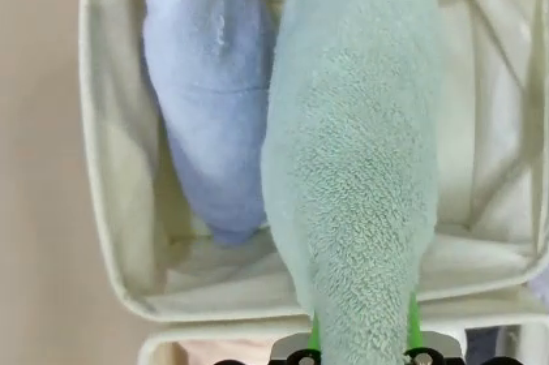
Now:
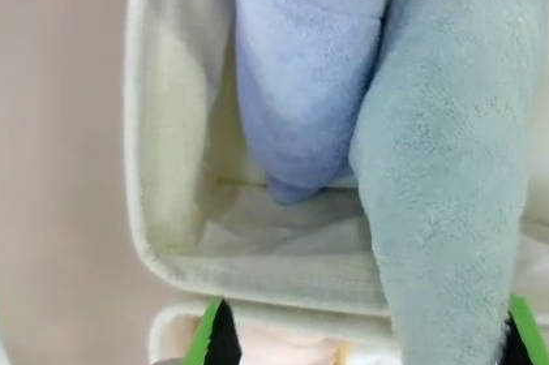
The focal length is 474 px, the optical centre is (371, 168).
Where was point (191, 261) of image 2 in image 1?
[160, 298]
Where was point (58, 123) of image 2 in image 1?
[28, 215]
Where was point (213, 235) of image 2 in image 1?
[174, 279]
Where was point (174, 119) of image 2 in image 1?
[128, 190]
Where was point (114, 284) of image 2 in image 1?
[99, 349]
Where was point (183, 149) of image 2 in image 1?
[138, 212]
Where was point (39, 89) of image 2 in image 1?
[7, 188]
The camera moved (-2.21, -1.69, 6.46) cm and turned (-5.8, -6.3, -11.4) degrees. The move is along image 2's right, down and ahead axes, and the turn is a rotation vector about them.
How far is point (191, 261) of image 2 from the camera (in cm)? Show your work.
In image 1: (160, 298)
Lens distortion: too large to triangulate
Depth by eye ≈ 21.2 cm
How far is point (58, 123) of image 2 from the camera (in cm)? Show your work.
In image 1: (28, 215)
Lens distortion: too large to triangulate
Depth by eye ≈ 32.1 cm
